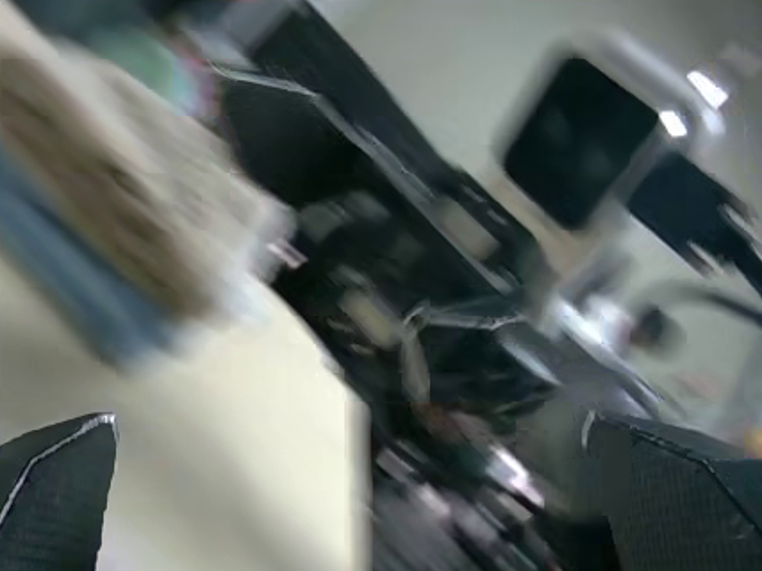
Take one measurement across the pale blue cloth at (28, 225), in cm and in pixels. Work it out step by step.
True size ≈ 2.9 cm
Edges: (4, 248), (50, 206)
Size in pixels = √((50 - 4)² + (248 - 206)²) = 62 px
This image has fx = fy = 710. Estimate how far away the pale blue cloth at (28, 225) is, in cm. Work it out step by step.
Depth = focal length · true size / size in pixels = 710 · 2.9 / 62 = 33.2 cm
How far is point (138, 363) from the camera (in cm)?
34.0
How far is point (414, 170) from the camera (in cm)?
21.7
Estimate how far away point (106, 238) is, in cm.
33.2
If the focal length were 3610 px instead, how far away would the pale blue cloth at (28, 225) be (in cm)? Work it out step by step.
Depth = focal length · true size / size in pixels = 3610 · 2.9 / 62 = 168.9 cm
